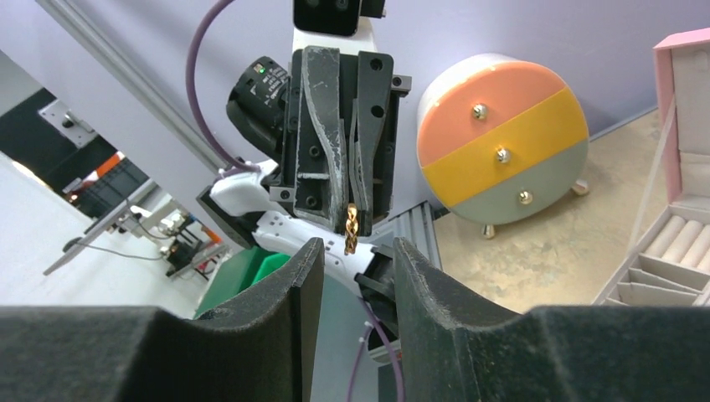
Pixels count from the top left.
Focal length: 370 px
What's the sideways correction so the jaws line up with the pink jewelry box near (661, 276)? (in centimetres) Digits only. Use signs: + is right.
+29.3

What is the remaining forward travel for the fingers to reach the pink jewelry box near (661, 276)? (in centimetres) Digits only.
8.3

